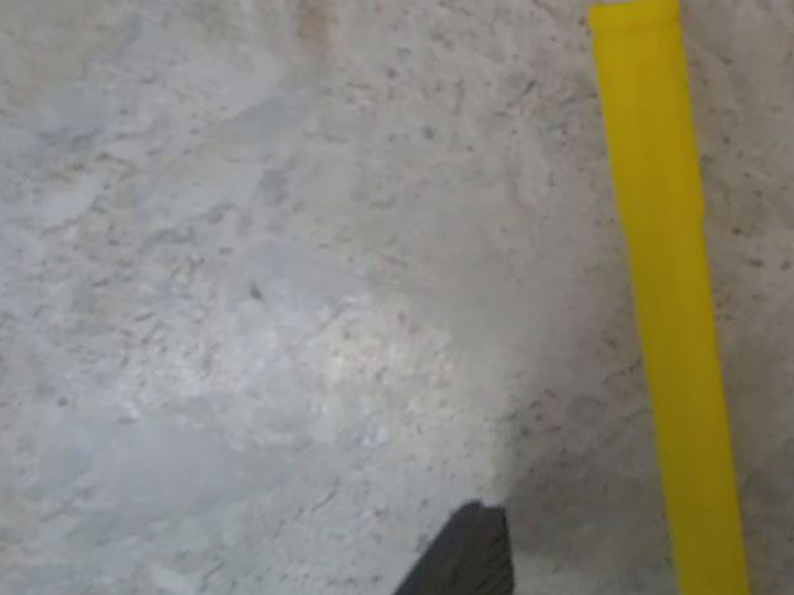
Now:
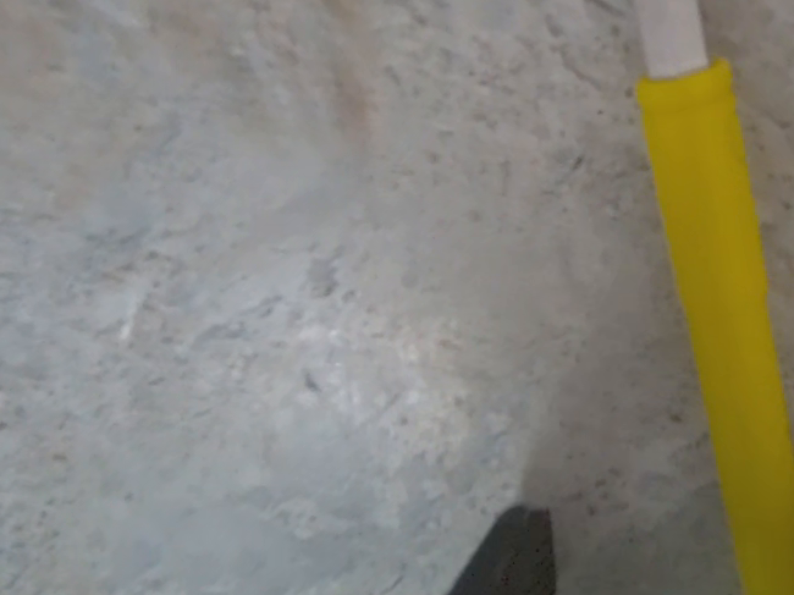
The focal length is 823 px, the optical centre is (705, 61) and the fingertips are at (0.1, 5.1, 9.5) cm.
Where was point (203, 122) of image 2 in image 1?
[164, 26]
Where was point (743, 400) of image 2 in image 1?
[678, 327]
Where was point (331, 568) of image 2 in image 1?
[263, 482]
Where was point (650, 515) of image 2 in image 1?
[582, 439]
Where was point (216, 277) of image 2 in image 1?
[168, 182]
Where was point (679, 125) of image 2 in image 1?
[628, 47]
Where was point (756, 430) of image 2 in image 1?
[690, 359]
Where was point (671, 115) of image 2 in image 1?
[621, 37]
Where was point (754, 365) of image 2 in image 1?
[690, 293]
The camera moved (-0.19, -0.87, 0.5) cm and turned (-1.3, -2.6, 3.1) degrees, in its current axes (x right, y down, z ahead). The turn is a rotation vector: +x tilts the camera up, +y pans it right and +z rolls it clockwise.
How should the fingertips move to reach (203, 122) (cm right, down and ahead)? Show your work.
In image 1: (164, 26)
Lens distortion: small
Corrected for the turn = (164, 26) rotated by (1.3, 2.6, -3.1) degrees = (214, 36)
Shift in y = 36 - 122 = -86 px
Pixels from centre = 36 - 61 = -25 px
Depth = (focal length × move down - pixels from centre × move ahead) / shift = (823 × (-0.87) - (-25) × 0.5) / (-86) = (-716.01 - (-12.5)) / (-86) = -703.51 / (-86) = 8.2 cm
Right of the camera = (x - centre x) × depth / focal length = (203 - 705) × 8.2 / 823 = -5.0 cm
Down from the camera = (y - centre y) × depth / focal length = (122 - 61) × 8.2 / 823 = 0.6 cm
From the fingertips = (right, down, depth) - fingertips = (-5.0, 0.6, 8.2) - (0.1, 5.1, 9.5) = (-5.1, -4.5, -1.3) cm
Would closing now pinch that exact spot? no
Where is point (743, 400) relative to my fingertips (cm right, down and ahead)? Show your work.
In image 1: (678, 327)
Lens distortion: small
Corrected for the turn = (678, 327) rotated by (1.3, 2.6, -3.1) degrees = (729, 307)
Shift in y = 307 - 400 = -93 px
Pixels from centre = 307 - 61 = 246 px
Depth = (focal length × move down - pixels from centre × move ahead) / shift = (823 × (-0.87) - 246 × 0.5) / (-93) = (-716.01 - 123) / (-93) = -839.01 / (-93) = 9.0 cm
Right of the camera ≈ 0.4 cm
Down from the camera ≈ 3.5 cm
From the fingertips = (right, down, depth) - fingertips = (0.4, 3.5, 9.0) - (0.1, 5.1, 9.5) = (0.3, -1.6, -0.5) cm
Would closing now pinch that exact spot? maybe
